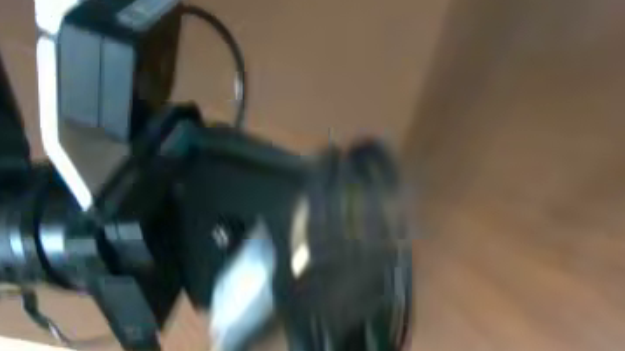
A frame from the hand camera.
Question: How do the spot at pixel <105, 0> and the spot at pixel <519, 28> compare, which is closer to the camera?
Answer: The spot at pixel <105, 0>.

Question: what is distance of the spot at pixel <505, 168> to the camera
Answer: Approximately 52.1 cm.

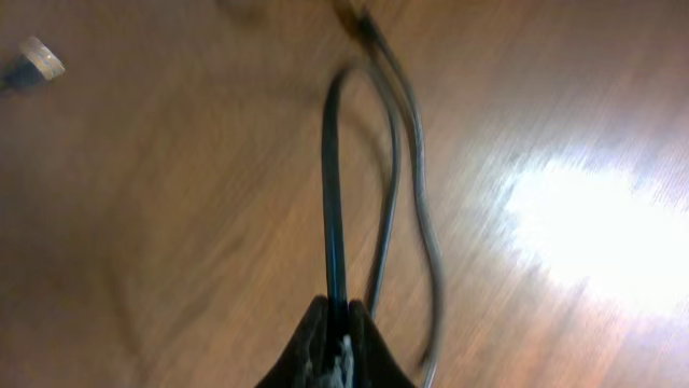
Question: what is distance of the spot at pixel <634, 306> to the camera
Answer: Approximately 26.8 cm.

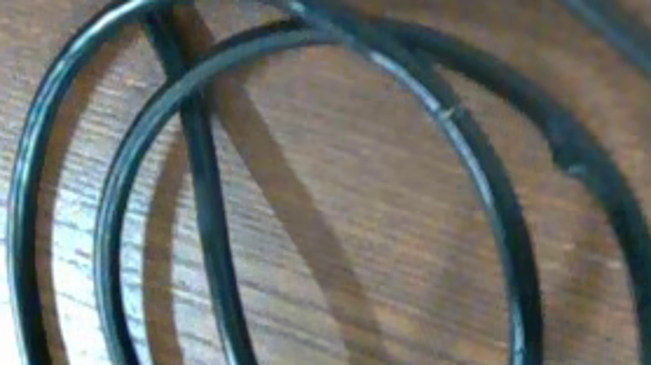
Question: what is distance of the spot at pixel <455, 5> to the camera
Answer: Approximately 14.3 cm.

